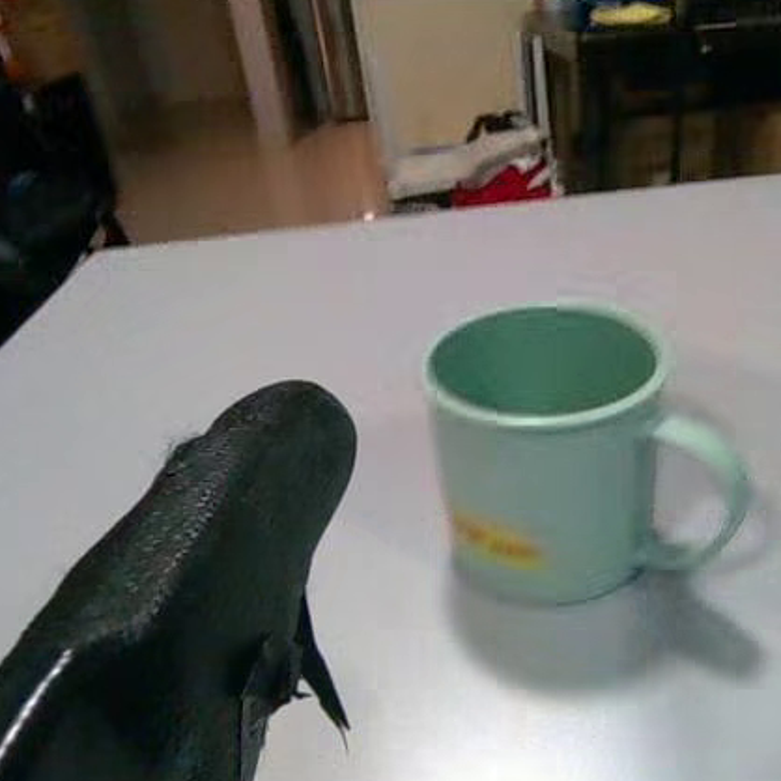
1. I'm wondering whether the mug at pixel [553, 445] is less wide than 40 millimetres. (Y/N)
N
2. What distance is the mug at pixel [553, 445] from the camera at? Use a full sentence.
Judging by eye, the mug at pixel [553, 445] is 228 millimetres from the camera.
